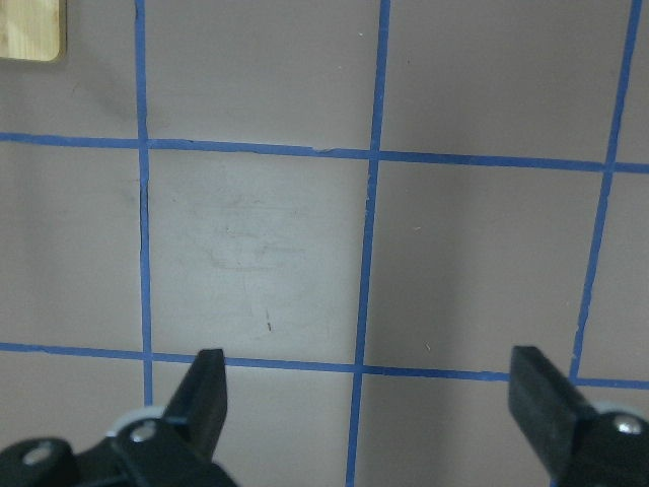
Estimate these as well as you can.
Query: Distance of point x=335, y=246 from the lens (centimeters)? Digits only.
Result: 50.2
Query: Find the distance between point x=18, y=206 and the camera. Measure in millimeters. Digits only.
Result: 504
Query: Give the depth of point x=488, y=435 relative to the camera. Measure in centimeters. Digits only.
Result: 52.8
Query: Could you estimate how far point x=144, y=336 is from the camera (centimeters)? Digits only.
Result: 52.2
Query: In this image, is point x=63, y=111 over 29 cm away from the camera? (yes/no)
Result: yes
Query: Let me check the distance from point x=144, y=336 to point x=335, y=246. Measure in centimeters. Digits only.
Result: 23.5
